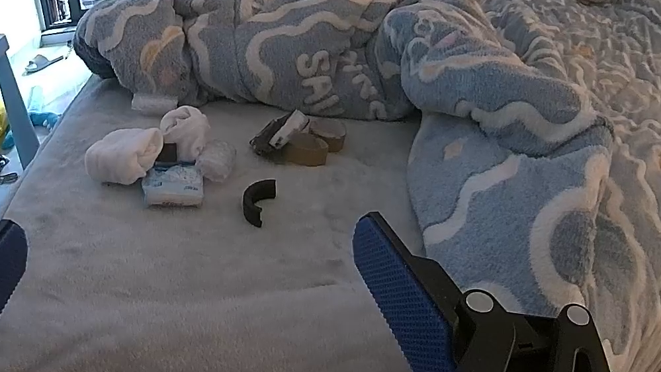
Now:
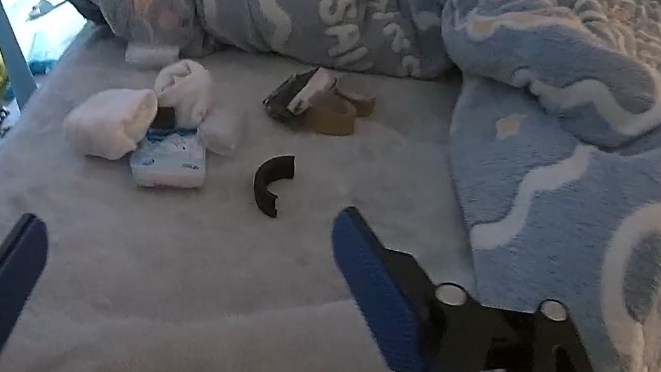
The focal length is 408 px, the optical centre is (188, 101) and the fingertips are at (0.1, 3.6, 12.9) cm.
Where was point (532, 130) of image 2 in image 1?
[473, 149]
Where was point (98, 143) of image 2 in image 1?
[114, 171]
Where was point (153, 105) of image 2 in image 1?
[160, 141]
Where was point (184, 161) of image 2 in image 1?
[186, 184]
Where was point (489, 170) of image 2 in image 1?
[437, 185]
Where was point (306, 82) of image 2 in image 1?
[284, 122]
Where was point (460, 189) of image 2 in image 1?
[415, 203]
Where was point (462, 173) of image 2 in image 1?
[417, 191]
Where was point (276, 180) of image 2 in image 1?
[261, 200]
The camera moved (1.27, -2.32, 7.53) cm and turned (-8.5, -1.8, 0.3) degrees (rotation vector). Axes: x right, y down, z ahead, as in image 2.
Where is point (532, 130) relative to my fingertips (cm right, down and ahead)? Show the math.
Same point in image 1: (473, 149)
Lens distortion: too large to triangulate
Depth by eye ≈ 21.7 cm
Right of the camera ≈ 25.2 cm
Down from the camera ≈ 2.1 cm
Offset = (right, down, depth) - fingertips = (25.2, 2.1, 21.7) - (0.1, 3.6, 12.9) = (25.1, -1.5, 8.8) cm
Would closing now pinch that exact spot? no
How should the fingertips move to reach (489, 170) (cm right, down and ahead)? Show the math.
Same point in image 1: (437, 185)
Lens distortion: large, but it mostly cancels out here
Without the rotation = (437, 185) rotated by (8.5, 1.8, -0.3) degrees = (450, 123)
Shift in y = 123 - 170 = -47 px
Pixels from centre = 123 - 101 = 22 px
Depth = (focal length * move down - pixels from centre * move ahead) / shift = (408 * (-2.32) - 22 * 7.53) / (-47) = (-946.56 - 165.66) / (-47) = -1112.22 / (-47) = 23.7 cm
Right of the camera ≈ 22.2 cm
Down from the camera ≈ 5.0 cm
Offset = (right, down, depth) - fingertips = (22.2, 5.0, 23.7) - (0.1, 3.6, 12.9) = (22.1, 1.4, 10.8) cm
Would closing now pinch that exact spot? no
